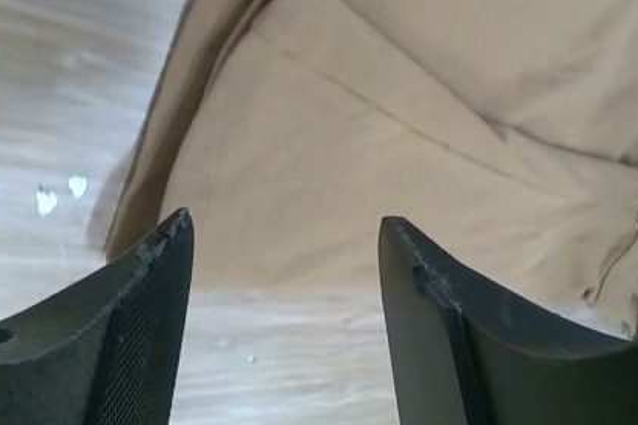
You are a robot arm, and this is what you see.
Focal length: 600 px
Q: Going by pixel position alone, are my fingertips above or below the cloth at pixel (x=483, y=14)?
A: below
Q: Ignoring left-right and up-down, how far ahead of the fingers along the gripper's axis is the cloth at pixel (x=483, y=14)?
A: 5.1 inches
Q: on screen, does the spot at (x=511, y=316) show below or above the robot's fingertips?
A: below
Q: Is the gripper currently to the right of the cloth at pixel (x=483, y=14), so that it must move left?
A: nope
